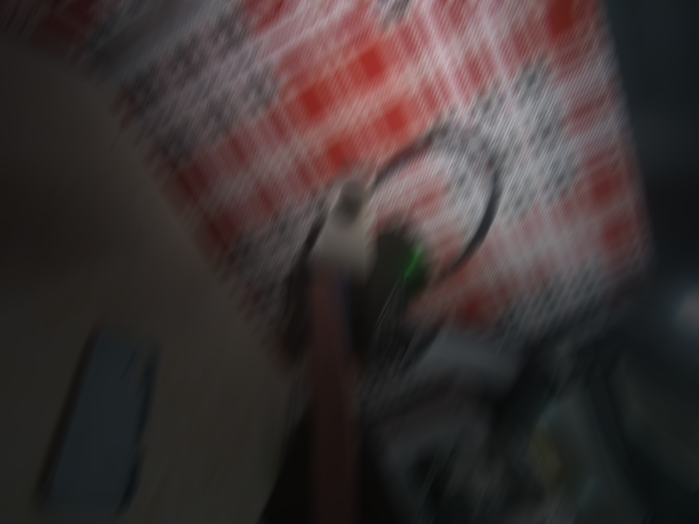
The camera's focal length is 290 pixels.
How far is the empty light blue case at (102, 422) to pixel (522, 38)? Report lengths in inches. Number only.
35.0
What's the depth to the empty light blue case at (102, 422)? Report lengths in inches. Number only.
10.4
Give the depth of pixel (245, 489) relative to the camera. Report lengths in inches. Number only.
15.9
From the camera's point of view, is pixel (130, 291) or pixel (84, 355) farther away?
pixel (130, 291)
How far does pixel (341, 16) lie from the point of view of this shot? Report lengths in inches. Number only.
22.7
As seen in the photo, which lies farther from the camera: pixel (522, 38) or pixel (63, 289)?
pixel (522, 38)
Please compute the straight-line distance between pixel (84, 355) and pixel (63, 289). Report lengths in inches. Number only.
2.7
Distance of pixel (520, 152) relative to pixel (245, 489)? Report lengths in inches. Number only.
31.2
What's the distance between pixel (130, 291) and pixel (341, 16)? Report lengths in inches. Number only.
23.4
